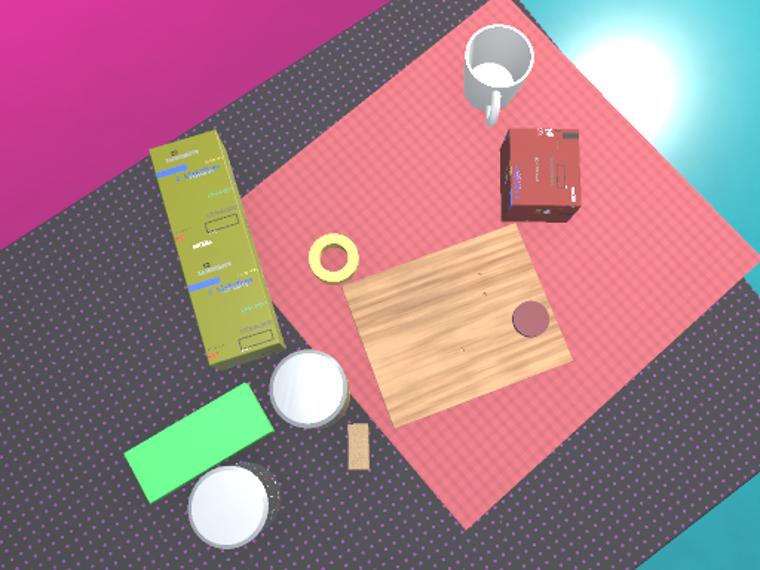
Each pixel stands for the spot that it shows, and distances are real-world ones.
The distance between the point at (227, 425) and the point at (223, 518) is 12.1 centimetres.
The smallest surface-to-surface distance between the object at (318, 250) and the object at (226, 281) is 5.3 centimetres.
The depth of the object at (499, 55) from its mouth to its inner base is 7.0 centimetres.
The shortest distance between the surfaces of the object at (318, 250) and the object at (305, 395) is 8.5 centimetres.
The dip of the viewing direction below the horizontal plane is 79°.
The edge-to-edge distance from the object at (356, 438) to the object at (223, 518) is 7.7 centimetres.
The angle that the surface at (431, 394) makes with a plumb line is 90°.
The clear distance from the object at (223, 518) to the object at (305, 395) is 5.6 centimetres.
